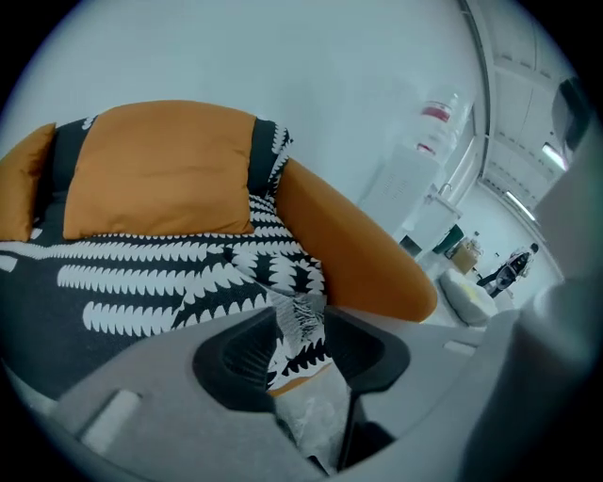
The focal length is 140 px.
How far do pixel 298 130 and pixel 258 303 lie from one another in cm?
62.5

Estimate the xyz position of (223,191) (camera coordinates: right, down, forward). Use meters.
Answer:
(-0.174, -0.108, 0.286)

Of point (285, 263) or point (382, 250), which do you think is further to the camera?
point (285, 263)

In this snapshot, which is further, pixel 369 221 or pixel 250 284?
pixel 369 221

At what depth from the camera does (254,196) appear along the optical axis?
1.611ft

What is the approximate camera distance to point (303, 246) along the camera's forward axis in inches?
14.21

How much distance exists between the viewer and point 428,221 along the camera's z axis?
121.2 cm

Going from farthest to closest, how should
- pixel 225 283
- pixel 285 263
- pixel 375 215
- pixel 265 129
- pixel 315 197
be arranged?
pixel 375 215
pixel 265 129
pixel 315 197
pixel 285 263
pixel 225 283

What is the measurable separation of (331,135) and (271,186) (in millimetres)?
379

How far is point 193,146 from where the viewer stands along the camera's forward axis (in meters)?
0.24

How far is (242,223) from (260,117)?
0.41 metres

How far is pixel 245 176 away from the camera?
12.90 inches

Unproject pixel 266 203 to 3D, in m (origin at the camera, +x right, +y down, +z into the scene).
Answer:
(-0.129, -0.133, 0.502)

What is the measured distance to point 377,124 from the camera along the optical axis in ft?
1.88

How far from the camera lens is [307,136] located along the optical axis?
532 millimetres

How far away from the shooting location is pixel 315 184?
1.205 ft

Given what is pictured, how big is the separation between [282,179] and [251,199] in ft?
0.42
